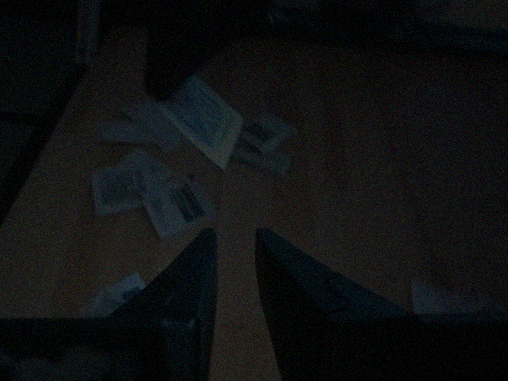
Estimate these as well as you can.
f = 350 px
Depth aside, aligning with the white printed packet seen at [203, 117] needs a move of 1.4 cm left and 3.0 cm up.
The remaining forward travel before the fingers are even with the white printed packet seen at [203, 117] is 6.7 cm.
